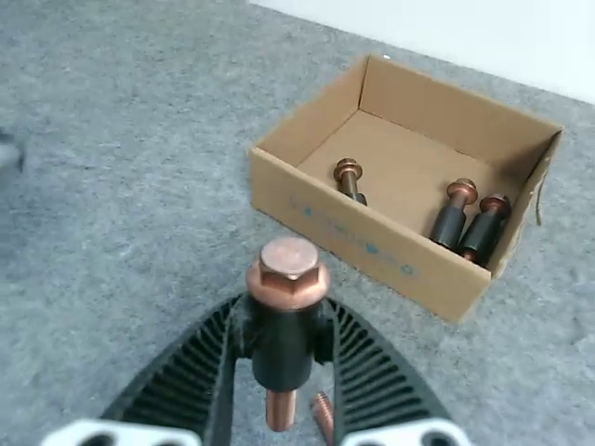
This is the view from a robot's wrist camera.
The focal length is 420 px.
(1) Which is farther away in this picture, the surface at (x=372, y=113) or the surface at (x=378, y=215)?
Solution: the surface at (x=372, y=113)
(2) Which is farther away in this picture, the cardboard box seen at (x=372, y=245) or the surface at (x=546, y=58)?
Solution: the surface at (x=546, y=58)
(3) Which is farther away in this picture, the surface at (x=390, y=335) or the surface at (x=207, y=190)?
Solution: the surface at (x=207, y=190)
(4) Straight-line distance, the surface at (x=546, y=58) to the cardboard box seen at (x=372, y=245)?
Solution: roughly 29.1 cm
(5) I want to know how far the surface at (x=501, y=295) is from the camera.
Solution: roughly 25.5 cm
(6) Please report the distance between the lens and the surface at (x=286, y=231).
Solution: roughly 28.0 cm
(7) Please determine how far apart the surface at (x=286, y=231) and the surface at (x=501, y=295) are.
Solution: roughly 13.9 cm
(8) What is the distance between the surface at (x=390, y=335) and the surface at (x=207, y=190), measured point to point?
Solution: roughly 16.1 cm
